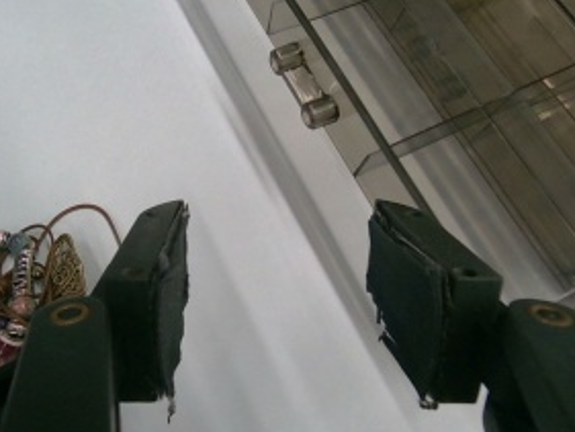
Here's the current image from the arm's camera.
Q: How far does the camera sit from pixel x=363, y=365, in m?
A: 0.176 m
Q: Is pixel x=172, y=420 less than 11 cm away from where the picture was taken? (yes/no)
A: No
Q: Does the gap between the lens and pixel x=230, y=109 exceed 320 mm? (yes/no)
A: No
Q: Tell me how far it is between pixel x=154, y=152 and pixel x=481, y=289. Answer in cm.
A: 14.9 cm
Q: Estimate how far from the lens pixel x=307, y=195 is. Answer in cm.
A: 19.8 cm
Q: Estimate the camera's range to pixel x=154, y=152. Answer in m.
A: 0.187 m
